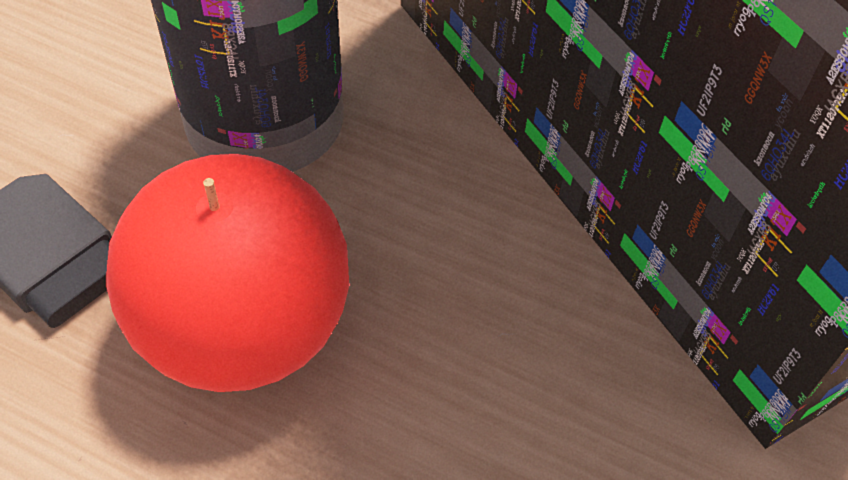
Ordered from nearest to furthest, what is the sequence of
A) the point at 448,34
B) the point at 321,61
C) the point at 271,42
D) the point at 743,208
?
the point at 743,208 < the point at 271,42 < the point at 321,61 < the point at 448,34

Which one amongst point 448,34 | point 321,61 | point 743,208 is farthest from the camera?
point 448,34

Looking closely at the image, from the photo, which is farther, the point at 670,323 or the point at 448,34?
the point at 448,34

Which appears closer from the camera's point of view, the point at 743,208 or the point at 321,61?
the point at 743,208

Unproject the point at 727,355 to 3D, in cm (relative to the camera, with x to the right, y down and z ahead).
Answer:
(8.5, 3.2, 27.4)

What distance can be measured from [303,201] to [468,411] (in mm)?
78

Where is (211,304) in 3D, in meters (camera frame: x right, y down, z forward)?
(-0.052, 0.016, 0.239)

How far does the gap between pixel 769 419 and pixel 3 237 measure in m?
0.230

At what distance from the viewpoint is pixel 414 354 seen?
0.958 feet

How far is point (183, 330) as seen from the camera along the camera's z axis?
242 mm

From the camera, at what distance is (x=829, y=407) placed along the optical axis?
0.282m

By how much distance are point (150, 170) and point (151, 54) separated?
0.055 meters

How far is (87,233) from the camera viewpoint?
0.984 feet

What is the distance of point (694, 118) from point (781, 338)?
6.0cm

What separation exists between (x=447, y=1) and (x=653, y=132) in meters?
0.109

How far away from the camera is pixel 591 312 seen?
11.89 inches

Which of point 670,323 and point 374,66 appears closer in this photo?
point 670,323

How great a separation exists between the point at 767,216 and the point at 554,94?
0.088 metres

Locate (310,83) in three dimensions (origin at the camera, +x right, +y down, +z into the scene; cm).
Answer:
(-3.5, -4.8, 30.3)

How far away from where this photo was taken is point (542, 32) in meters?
0.291

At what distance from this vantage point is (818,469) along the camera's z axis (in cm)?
27.5

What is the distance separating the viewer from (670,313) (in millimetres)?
293

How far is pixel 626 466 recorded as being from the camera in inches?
10.78
